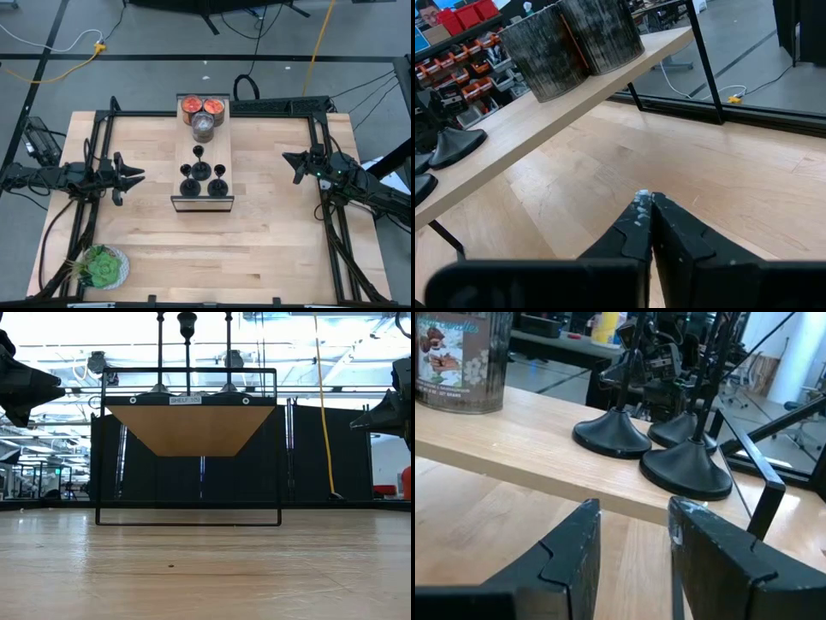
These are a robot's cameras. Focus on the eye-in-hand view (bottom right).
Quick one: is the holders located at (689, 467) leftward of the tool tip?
No.
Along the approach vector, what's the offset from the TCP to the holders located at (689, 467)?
~11.9 cm.
